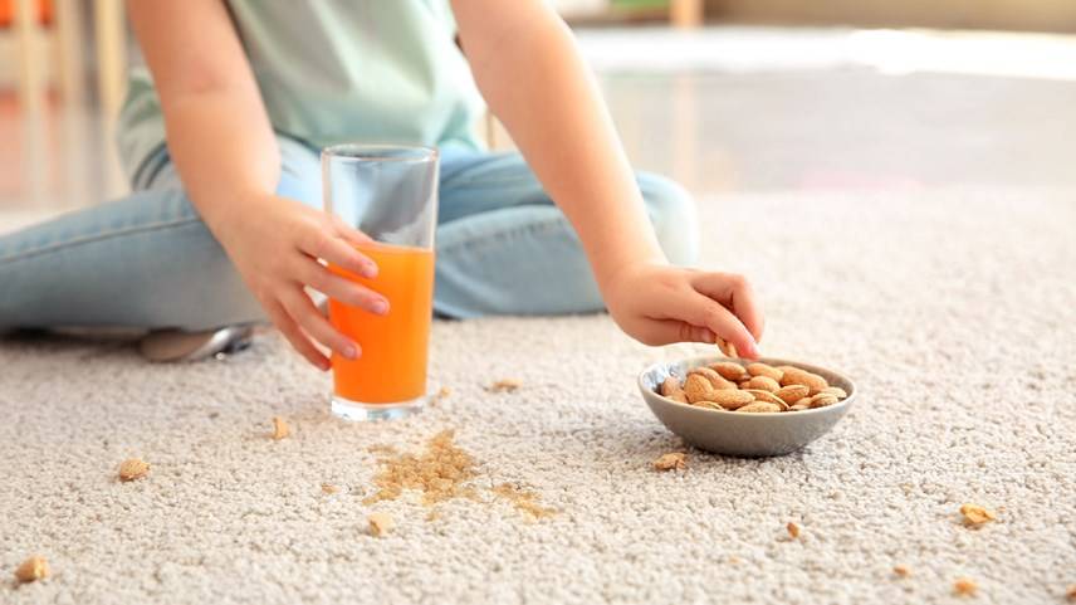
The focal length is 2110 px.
How far from the gray ceramic bowl located at column 739, row 423 is the bowl of almonds located at column 747, row 403? Reply in plain English. 2 centimeters
distance from camera to the orange juice? Reply in plain English. I'd say 115 centimeters.
What distance separates the gray ceramic bowl located at column 739, row 423 from the camera? Reply in plain English. That's 107 centimeters.
How far back from the lens is the spot at column 170, row 306? Reply in plain English. Around 133 centimeters.
Which object lies further away from the lens, the bowl of almonds located at column 747, row 403 or the spot at column 241, row 341? Reply in plain English. Looks like the spot at column 241, row 341.
How much distance separates the camera from the clear glass tumbler? Reply in plain English. The camera is 114 centimeters from the clear glass tumbler.
Tell me the distance between the clear glass tumbler located at column 400, row 277 and the orange juice located at column 387, row 331. Reply in plain English. My estimate is 3 centimeters.
